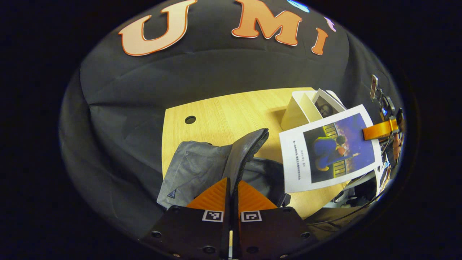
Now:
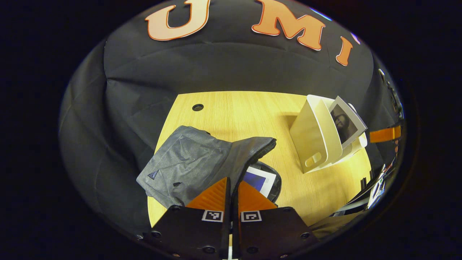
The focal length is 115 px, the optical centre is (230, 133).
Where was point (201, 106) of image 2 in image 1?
[193, 117]
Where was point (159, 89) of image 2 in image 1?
[146, 107]
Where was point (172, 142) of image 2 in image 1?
[179, 160]
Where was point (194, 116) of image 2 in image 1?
[189, 129]
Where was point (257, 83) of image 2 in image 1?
[241, 85]
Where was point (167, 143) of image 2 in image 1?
[174, 162]
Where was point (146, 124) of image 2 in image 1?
[141, 144]
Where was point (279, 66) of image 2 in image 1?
[259, 66]
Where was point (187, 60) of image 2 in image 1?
[169, 73]
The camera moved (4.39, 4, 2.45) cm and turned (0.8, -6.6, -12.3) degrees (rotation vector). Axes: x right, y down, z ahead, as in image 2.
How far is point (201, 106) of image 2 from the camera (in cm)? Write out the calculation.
Match in image 1: (193, 117)
Lens distortion: too large to triangulate
Estimated depth ≈ 55.5 cm
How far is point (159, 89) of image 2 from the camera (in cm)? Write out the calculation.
Match in image 1: (146, 107)
Lens distortion: too large to triangulate
Estimated depth ≈ 53.1 cm
